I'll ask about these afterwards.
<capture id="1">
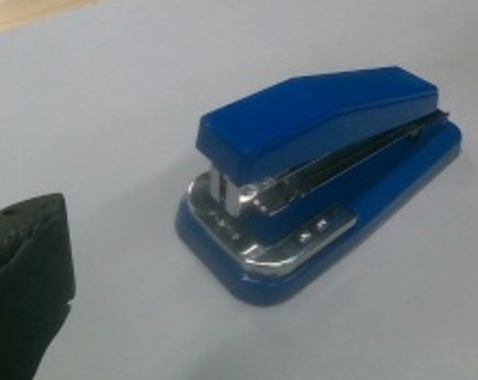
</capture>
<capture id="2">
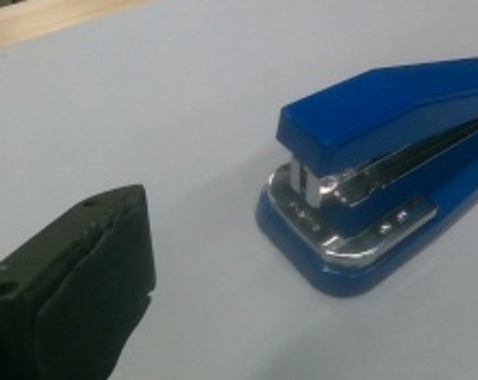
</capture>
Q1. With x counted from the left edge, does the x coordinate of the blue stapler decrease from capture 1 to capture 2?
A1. No

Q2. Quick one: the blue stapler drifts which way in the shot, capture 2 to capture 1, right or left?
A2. Left

